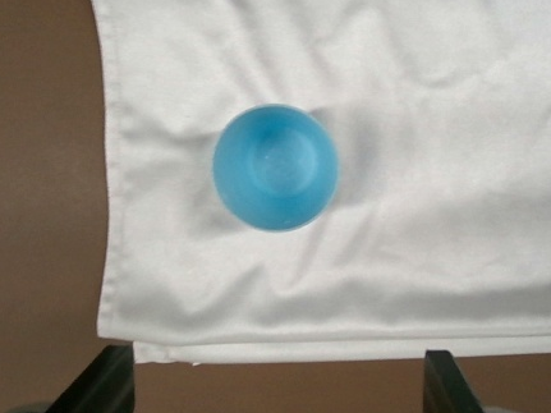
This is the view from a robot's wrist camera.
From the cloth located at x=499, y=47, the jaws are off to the left as seen in the photo.
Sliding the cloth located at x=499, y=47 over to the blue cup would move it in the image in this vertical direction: down.
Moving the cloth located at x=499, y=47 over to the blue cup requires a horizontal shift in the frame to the left.
